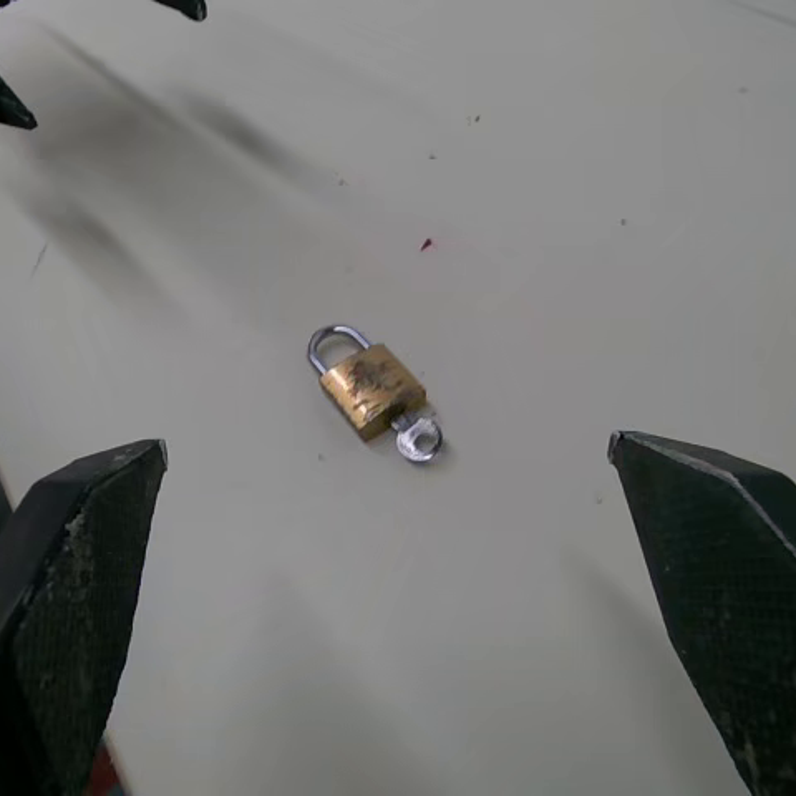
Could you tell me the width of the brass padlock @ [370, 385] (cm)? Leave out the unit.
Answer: 2.1
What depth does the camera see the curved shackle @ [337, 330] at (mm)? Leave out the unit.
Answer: 200
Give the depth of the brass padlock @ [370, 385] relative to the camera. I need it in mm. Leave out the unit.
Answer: 178
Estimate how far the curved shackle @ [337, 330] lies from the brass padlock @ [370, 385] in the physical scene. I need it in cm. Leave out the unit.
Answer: 2.9
